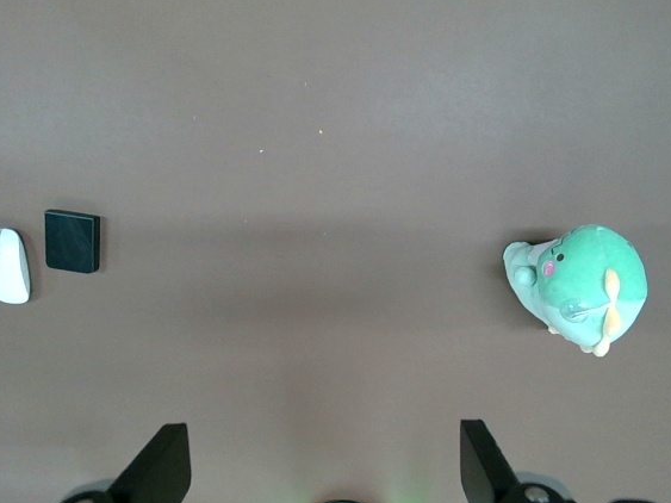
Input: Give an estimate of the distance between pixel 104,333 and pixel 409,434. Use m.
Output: They're about 0.485 metres apart.
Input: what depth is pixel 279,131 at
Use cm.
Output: Pixel 279,131 sits about 61.0 centimetres away.
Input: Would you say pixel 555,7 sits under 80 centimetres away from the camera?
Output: Yes.
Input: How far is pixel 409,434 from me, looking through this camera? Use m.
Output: The depth is 0.681 metres.
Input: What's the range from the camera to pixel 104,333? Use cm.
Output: Around 70.7 centimetres.
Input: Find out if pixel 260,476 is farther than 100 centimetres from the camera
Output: No.
